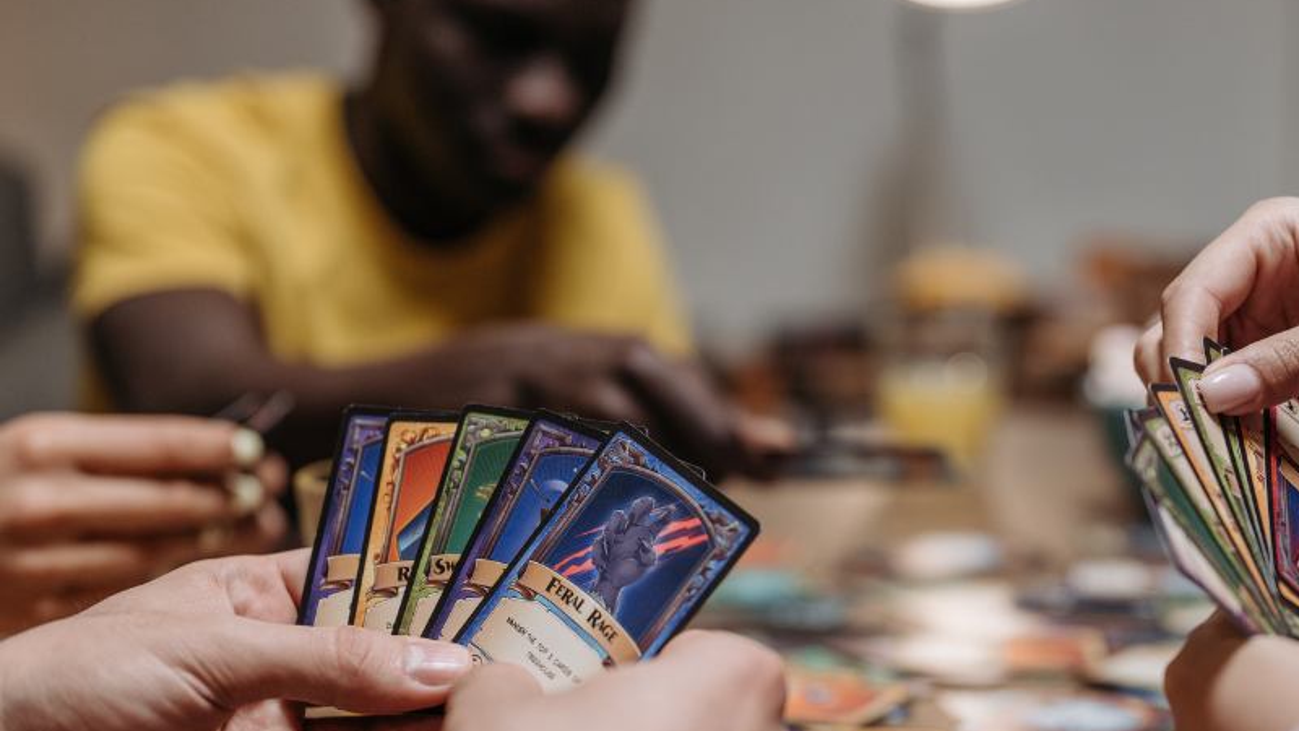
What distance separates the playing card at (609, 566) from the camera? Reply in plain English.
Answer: By my estimate, the playing card at (609, 566) is 34.7 centimeters from the camera.
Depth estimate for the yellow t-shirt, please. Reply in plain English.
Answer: Seen from the camera, the yellow t-shirt lies at a depth of 92.3 centimeters.
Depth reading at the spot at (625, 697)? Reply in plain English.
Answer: The range from the camera to the spot at (625, 697) is 30.1 centimeters.
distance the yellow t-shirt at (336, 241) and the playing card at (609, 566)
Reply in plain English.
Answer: As the crow flies, the yellow t-shirt at (336, 241) to the playing card at (609, 566) is 68.0 centimeters.
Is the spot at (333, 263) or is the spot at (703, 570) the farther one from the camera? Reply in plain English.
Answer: Of the spot at (333, 263) and the spot at (703, 570), the camera is farther from the spot at (333, 263).
